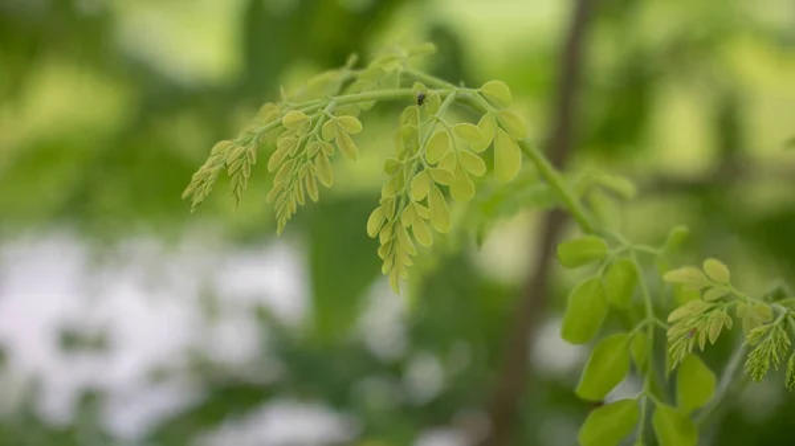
Is the breadth of the drooping leaf sprig near x=414, y=159 smaller than 2.5 cm? Reply YES or NO.
NO

Is the breadth of the green leaf near x=604, y=368 smaller than 2 cm? Reply YES or NO.
YES

Give the true size of the green leaf near x=604, y=368 along its longest axis. [cm] No need to be exact. Leave out the unit.
2

How far does the green stem near x=533, y=158 lie from the point of view of this shot, in cm? No need to be exact. Leave out the unit.
36

Measure longest side of the drooping leaf sprig near x=414, y=159. [cm] No need to be exact. Leave out the unit.
8

